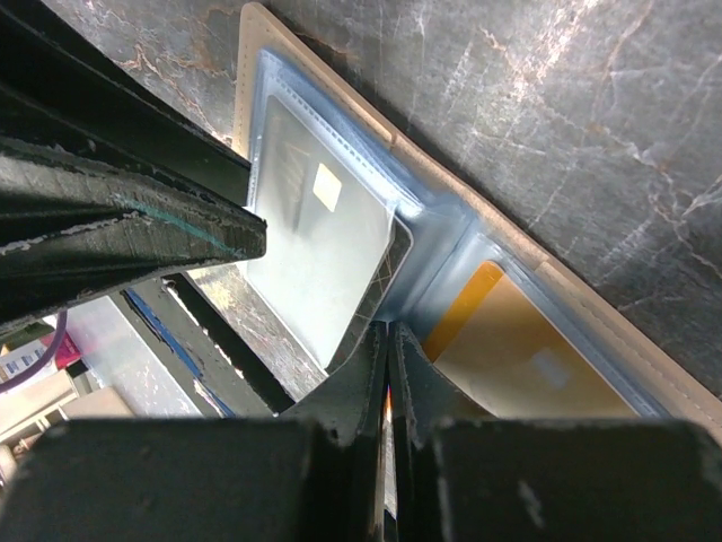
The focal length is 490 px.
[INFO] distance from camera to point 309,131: 12.7 cm.
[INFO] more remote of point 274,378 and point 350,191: Point 274,378.
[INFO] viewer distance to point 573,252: 9.8 cm.
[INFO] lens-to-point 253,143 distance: 15.1 cm.
